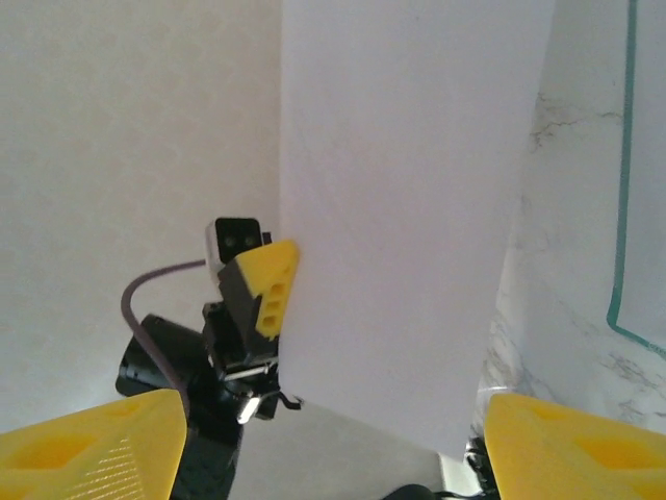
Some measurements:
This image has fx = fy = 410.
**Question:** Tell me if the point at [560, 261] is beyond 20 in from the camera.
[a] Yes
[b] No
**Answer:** b

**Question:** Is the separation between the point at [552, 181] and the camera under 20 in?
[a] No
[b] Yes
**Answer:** b

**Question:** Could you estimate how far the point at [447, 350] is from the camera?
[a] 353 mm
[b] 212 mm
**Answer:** b

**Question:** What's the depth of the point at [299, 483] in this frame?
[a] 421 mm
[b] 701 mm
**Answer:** b

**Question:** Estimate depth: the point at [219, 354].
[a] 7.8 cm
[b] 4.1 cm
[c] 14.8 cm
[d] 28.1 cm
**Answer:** d

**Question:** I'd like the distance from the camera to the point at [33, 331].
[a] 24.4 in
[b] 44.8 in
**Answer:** a

